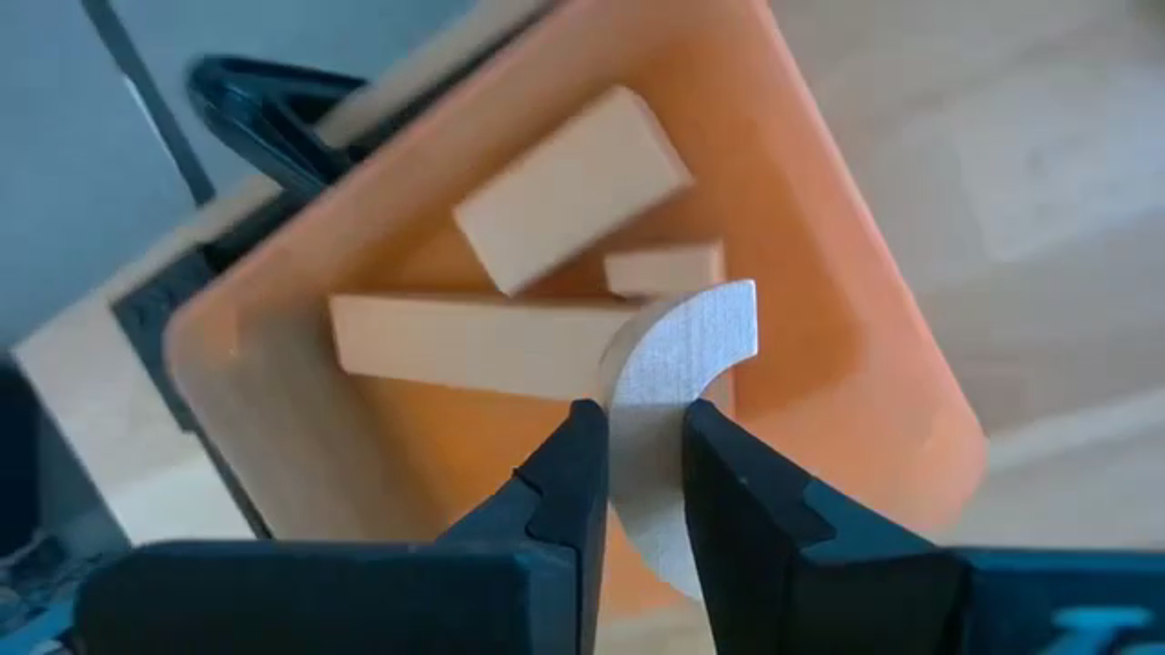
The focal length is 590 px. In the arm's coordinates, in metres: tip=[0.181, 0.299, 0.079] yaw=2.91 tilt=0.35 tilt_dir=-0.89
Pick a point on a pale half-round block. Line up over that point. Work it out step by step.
Pale half-round block: at (678, 357)
Where the gripper would land: (642, 436)
Gap right in the picture ≈ 0.007 m
Gap up in the picture ≈ 0.016 m
Picture right, in the arm's axes = (cos(yaw), sin(yaw)) = (cos(2.91), sin(2.91)) = (-0.973, 0.230)
Picture up, in the arm's axes = (-sin(yaw), cos(yaw)) = (-0.230, -0.973)
Move = gap right × picture right + gap up × picture up = 0.007 × (-0.973, 0.230) + 0.016 × (-0.230, -0.973) = (-0.010, -0.014) m
New position = tip + move = (0.181, 0.299) + (-0.010, -0.014) = (0.171, 0.285) m
Length of the move = √((-0.010)² + (-0.014)²) = 0.017 m
Already lined up (within 0.02 m)? 0.017 < 0.02, so yes
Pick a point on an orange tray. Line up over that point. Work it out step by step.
Orange tray: at (838, 273)
Where the gripper would land: (642, 436)
Gap right in the picture ≈ 0.043 m
Gap up in the picture ≈ 0.028 m
Picture right, in the arm's axes = (cos(yaw), sin(yaw)) = (cos(2.91), sin(2.91)) = (-0.973, 0.230)
Picture up, in the arm's axes = (-sin(yaw), cos(yaw)) = (-0.230, -0.973)
Move = gap right × picture right + gap up × picture up = 0.043 × (-0.973, 0.230) + 0.028 × (-0.230, -0.973) = (-0.048, -0.017) m
New position = tip + move = (0.181, 0.299) + (-0.048, -0.017) = (0.133, 0.282) m
Length of the move = √((-0.048)² + (-0.017)²) = 0.051 m
Already lined up (within 0.02 m)? 0.051 ≥ 0.02, so no
